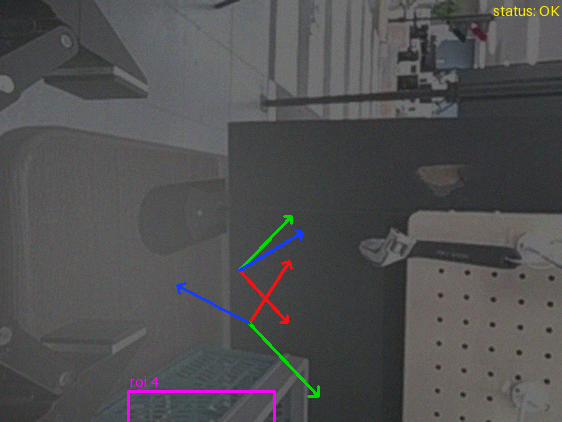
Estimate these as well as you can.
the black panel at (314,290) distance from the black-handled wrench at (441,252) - 229 mm
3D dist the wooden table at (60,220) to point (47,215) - 12 mm
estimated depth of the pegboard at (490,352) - 415 mm
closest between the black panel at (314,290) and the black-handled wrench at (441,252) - the black-handled wrench
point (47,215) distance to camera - 328 mm
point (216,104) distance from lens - 1488 mm
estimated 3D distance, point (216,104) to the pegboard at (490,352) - 1309 mm
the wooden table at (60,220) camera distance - 338 mm
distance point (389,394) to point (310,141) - 368 mm
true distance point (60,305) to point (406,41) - 4056 mm
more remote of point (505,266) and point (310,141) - point (310,141)
